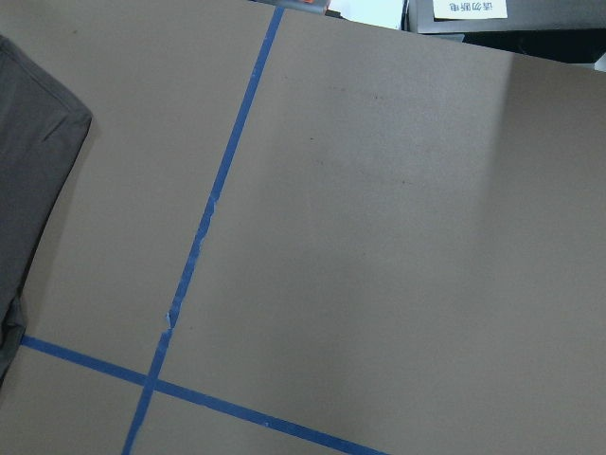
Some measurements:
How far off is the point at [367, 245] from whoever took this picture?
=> 0.411 meters
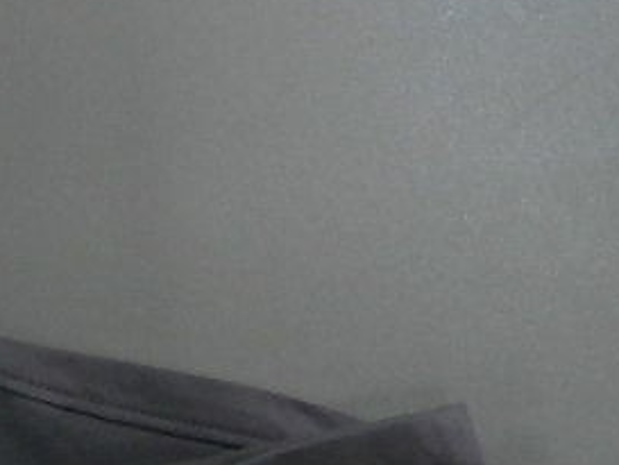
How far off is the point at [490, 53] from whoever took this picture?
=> 0.286 meters
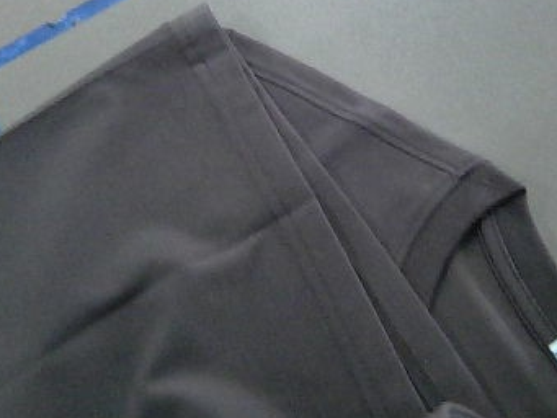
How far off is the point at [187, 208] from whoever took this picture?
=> 0.347 meters
